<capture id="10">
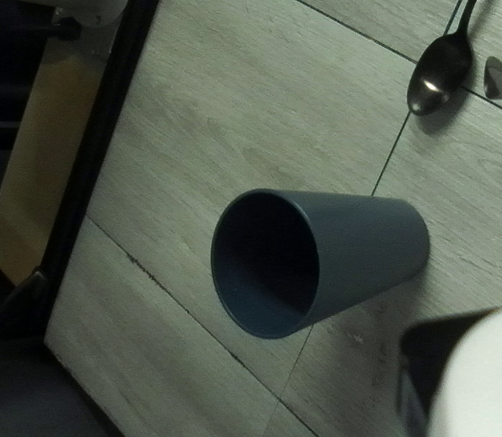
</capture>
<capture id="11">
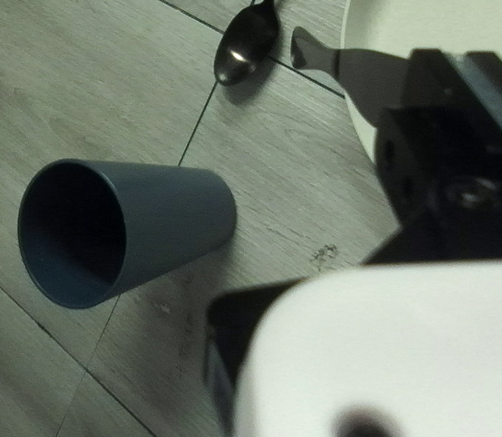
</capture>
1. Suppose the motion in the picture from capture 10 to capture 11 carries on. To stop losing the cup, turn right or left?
left
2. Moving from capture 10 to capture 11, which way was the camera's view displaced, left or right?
right
